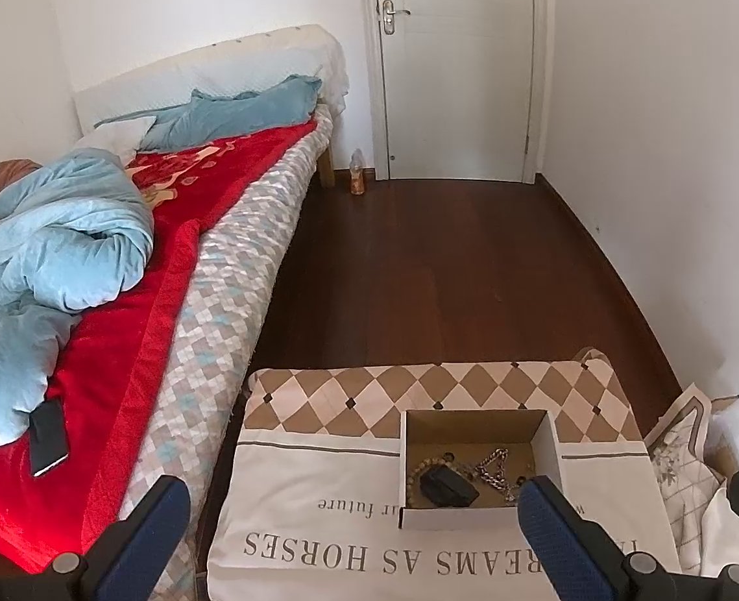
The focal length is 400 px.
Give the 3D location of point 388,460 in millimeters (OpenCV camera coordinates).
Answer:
(25, 197, 465)

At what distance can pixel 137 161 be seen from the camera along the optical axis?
1.593 m

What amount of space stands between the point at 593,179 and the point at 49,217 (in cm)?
192.4

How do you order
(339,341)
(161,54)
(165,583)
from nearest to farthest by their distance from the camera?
1. (165,583)
2. (339,341)
3. (161,54)

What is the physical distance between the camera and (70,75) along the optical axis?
162.2 cm

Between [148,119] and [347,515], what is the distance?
2152 mm

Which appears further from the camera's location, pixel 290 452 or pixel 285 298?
pixel 285 298

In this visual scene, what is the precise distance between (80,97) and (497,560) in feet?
9.165

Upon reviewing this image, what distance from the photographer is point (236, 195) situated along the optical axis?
3.380 ft

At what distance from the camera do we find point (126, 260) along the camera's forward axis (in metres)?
0.634

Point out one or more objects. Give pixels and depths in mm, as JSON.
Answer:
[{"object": "closed white door", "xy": [453, 45], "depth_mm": 1724}, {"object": "bed", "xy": [220, 259], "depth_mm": 797}, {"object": "pale blue quilt", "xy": [19, 285], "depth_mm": 605}, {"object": "phone", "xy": [48, 439], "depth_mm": 424}]

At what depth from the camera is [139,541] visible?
0.069m

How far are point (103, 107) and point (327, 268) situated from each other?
68.67 inches

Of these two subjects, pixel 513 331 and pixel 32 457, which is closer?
pixel 32 457

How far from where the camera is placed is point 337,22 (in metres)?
1.659

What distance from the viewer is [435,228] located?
1812mm

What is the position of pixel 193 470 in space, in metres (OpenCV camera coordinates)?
(-0.243, 0.228, 0.473)

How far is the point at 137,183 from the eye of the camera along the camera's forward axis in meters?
1.330
